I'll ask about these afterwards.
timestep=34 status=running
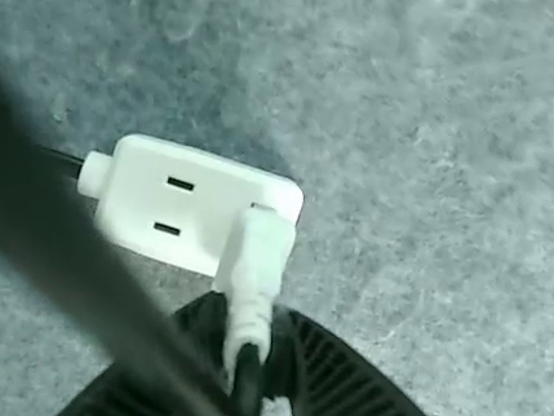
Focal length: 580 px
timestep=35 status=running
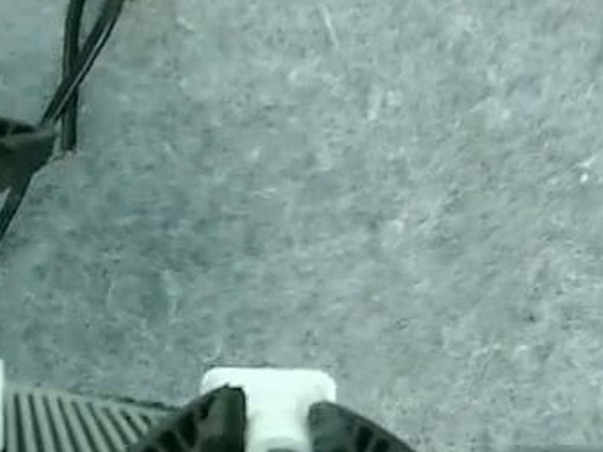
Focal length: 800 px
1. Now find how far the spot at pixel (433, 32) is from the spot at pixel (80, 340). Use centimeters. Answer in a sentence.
The spot at pixel (433, 32) lies at a distance from the spot at pixel (80, 340) of about 14.6 cm.
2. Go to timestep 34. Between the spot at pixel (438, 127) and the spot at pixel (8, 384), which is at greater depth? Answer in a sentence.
Of the pair the spot at pixel (438, 127) and the spot at pixel (8, 384), the one farther out is the spot at pixel (8, 384).
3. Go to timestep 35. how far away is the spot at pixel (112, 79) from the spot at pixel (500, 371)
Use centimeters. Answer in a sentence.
From the spot at pixel (500, 371) to the spot at pixel (112, 79) it is 15.5 cm.
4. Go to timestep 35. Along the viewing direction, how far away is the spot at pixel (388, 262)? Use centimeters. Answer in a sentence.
The camera is separated from the spot at pixel (388, 262) by 23.8 cm.
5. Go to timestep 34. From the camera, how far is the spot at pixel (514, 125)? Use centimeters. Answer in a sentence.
The depth of the spot at pixel (514, 125) is 11.6 cm.
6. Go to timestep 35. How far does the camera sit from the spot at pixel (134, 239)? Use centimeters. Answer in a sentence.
Seen from the camera, the spot at pixel (134, 239) lies at a depth of 25.8 cm.
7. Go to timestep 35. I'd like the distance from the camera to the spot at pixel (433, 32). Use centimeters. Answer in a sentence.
From the lens, the spot at pixel (433, 32) is about 24.8 cm away.
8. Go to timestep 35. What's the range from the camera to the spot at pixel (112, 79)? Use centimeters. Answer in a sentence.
The depth of the spot at pixel (112, 79) is 27.0 cm.
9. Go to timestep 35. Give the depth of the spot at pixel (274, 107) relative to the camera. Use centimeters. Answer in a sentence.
Judging by eye, the spot at pixel (274, 107) is 25.6 cm from the camera.
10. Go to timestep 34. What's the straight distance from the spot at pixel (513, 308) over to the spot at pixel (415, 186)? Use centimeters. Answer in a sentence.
The vector from the spot at pixel (513, 308) to the spot at pixel (415, 186) has a length of 3.7 cm.
